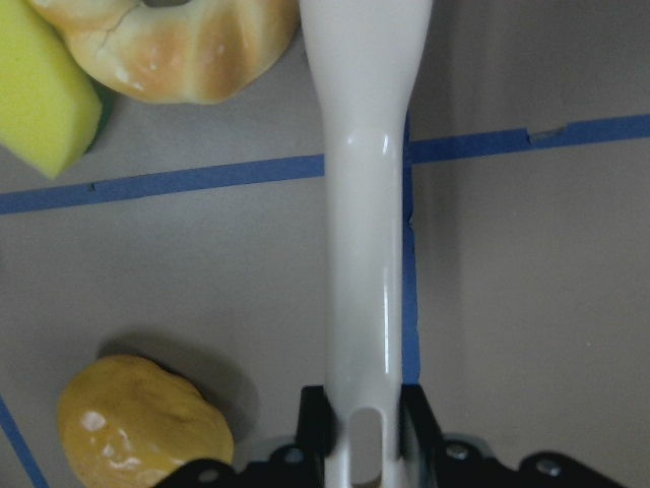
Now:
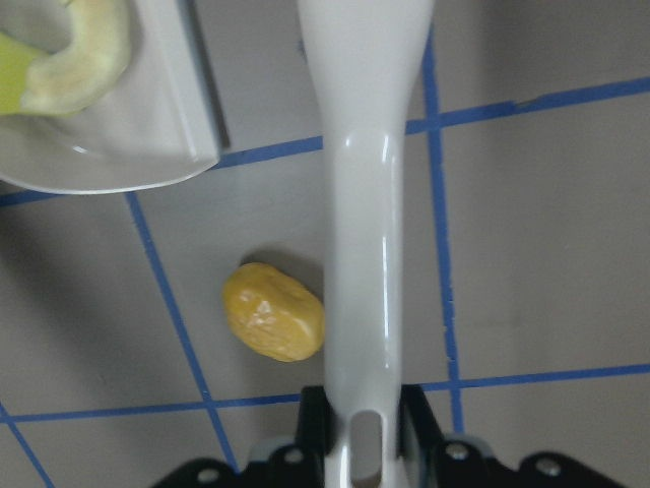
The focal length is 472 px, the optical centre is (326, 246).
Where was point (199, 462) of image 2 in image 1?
on the gripper
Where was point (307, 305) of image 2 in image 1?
[193, 431]
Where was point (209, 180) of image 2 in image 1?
[40, 225]
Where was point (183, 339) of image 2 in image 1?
[17, 453]
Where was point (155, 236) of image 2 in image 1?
out of view
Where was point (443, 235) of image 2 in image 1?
[411, 323]
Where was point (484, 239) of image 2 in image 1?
[472, 330]
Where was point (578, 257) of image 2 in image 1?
[603, 360]
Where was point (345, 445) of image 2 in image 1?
moved
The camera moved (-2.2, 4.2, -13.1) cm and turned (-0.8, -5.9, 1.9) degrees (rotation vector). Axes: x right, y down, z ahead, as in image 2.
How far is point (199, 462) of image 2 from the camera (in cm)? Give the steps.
Match in image 1: it moves with the camera, so can't triangulate
Depth ≈ 10.7 cm
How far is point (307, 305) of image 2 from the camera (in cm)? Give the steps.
Match in image 1: (193, 431)
Lens distortion: small
Corrected for the turn = (193, 431) rotated by (0.8, 5.9, -1.9) degrees = (251, 423)
Shift in y = 423 − 305 = 118 px
Pixels from centre = 423 − 246 = 177 px
Depth = (focal length × move down − pixels from centre × move ahead) ÷ shift = (472 × 4.2 − 177 × (-13.1)) ÷ 118 = (1982.4 − (-2318.7)) ÷ 118 = 4301.1 ÷ 118 = 36.5 cm
